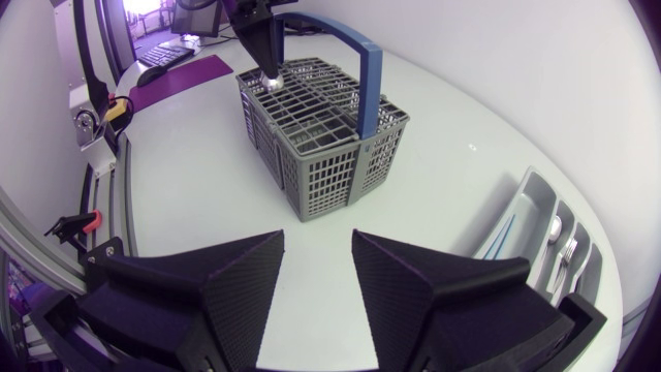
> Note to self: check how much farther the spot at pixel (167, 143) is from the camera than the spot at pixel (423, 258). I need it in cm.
32.2 centimeters
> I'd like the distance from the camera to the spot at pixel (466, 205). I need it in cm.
32.0 centimeters
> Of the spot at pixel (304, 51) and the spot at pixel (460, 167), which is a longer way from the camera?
the spot at pixel (304, 51)
